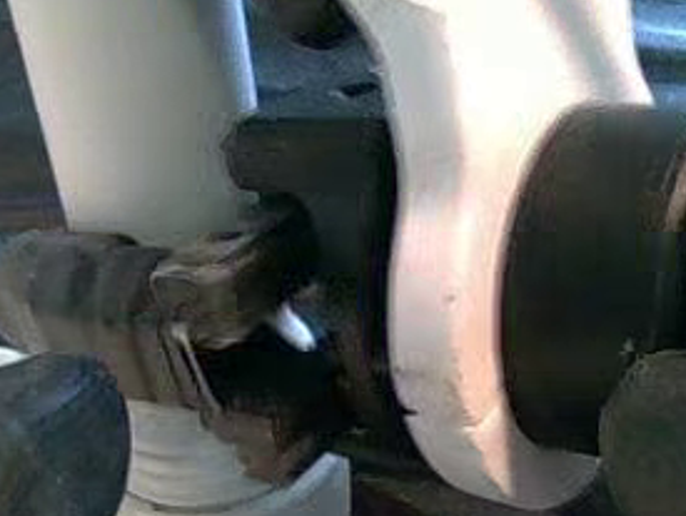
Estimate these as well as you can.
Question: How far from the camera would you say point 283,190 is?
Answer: Its depth is about 13.7 centimeters.

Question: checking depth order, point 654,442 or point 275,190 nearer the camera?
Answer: Point 654,442 is closer to the camera.

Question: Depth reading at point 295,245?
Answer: 13.2 centimeters.

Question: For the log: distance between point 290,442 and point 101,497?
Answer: 5.0 centimeters

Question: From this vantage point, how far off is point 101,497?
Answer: About 9.1 centimeters.

